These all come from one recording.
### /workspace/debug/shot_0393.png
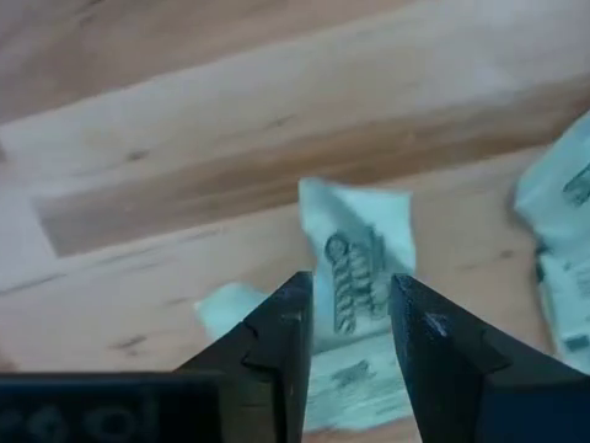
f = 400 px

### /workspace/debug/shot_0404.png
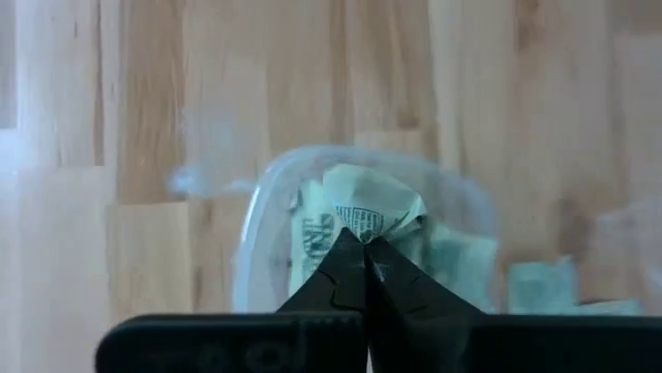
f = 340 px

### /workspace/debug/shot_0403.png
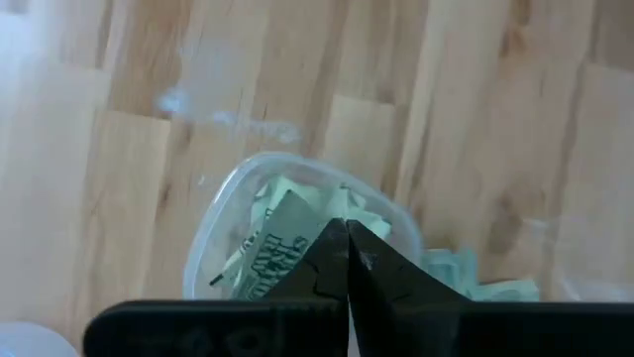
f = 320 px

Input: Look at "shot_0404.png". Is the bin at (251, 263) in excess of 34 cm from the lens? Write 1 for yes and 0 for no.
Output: 0
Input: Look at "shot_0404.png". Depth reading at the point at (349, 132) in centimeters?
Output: 17.3 cm, roughly.
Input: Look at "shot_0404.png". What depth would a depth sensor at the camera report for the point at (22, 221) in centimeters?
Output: Around 17.4 cm.
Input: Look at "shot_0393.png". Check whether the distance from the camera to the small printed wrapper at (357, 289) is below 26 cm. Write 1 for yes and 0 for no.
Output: 1
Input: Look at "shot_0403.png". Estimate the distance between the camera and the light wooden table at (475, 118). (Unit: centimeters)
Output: 18.1 cm, roughly.
